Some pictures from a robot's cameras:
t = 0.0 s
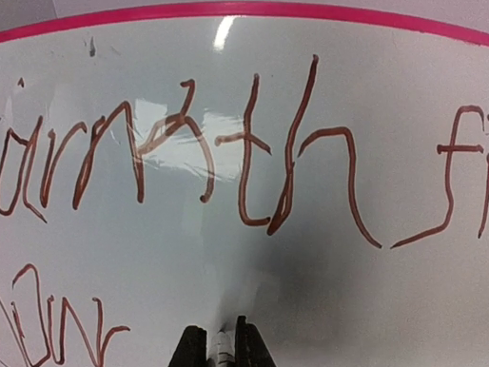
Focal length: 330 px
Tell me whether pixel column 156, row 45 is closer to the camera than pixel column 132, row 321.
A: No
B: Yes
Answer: B
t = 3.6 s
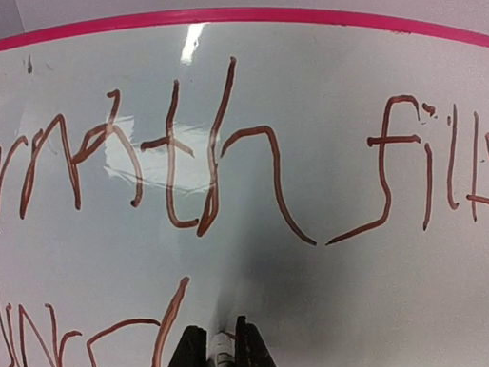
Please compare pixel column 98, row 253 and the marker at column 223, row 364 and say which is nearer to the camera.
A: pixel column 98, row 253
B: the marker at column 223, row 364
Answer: B
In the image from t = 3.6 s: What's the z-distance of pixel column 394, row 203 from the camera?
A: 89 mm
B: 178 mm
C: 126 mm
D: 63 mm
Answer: C
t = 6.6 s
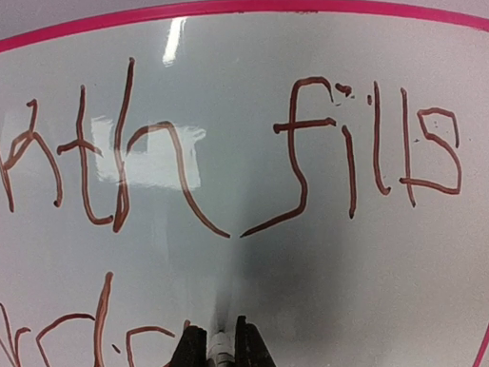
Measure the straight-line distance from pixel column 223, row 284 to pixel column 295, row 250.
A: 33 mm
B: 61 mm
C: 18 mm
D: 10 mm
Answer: A
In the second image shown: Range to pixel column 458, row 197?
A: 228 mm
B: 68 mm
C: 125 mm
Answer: C
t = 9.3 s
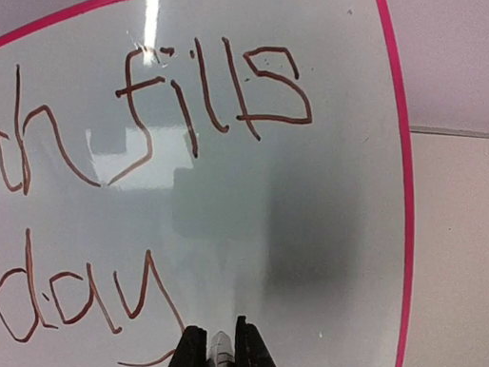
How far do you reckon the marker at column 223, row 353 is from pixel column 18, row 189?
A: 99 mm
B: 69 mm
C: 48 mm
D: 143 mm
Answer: D
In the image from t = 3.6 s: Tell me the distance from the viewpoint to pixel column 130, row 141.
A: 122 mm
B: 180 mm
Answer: A
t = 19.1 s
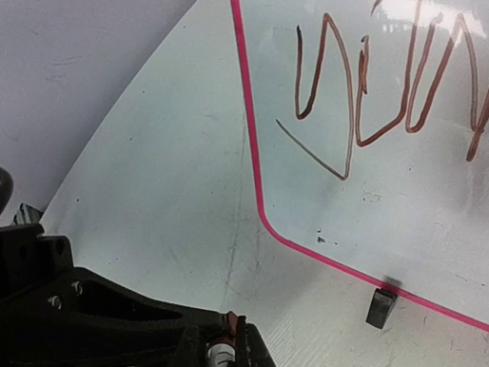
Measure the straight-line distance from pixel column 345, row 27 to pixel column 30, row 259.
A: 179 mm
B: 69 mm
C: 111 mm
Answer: A
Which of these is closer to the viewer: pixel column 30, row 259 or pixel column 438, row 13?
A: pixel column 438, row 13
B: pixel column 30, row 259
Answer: A
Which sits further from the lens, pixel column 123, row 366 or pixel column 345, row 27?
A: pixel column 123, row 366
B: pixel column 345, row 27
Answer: B
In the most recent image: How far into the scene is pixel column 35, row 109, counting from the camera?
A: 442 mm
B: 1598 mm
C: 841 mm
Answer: A
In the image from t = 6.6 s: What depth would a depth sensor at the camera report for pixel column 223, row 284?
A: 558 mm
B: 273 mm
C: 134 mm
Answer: C
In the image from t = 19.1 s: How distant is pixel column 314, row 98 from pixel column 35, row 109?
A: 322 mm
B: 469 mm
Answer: B
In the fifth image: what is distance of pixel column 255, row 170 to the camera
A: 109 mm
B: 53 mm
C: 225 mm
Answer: C
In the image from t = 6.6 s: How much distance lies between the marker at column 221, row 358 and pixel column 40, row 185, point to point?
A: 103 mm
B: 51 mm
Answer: A
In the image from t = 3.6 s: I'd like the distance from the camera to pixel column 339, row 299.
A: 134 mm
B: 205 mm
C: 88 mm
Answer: A
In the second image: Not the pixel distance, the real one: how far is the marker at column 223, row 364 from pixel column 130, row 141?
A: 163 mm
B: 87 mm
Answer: B
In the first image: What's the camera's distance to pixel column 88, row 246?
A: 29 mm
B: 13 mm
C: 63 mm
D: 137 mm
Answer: D
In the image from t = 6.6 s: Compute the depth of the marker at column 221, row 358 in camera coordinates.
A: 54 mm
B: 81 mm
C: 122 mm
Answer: B
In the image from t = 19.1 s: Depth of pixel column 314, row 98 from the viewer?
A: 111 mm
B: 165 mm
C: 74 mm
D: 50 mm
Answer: B
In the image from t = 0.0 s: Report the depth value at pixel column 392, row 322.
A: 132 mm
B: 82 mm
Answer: A
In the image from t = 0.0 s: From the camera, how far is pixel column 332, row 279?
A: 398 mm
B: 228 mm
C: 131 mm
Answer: C
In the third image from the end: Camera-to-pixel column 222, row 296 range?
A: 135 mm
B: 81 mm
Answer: A
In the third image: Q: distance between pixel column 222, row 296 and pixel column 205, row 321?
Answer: 16 mm
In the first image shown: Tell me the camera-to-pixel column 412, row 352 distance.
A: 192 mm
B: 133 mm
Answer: B
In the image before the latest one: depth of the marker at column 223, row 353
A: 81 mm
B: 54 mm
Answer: A
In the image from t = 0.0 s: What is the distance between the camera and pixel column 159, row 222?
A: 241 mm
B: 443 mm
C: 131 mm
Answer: C
